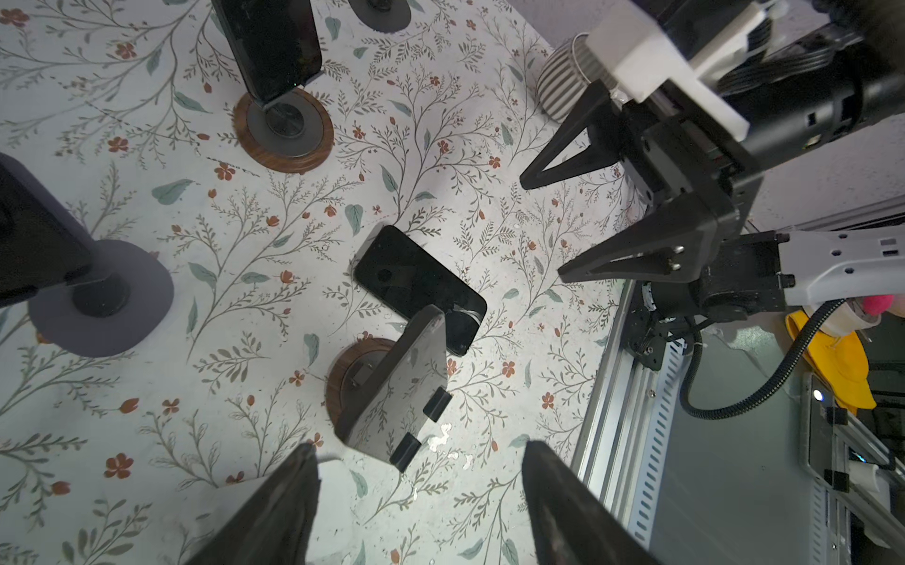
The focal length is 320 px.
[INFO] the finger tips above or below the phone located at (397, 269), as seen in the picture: Below
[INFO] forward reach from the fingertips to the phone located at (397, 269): 24 cm
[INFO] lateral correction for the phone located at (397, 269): Left
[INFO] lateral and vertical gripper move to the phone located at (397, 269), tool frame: Left 3 cm and down 5 cm
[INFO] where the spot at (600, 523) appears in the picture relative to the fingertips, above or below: Below
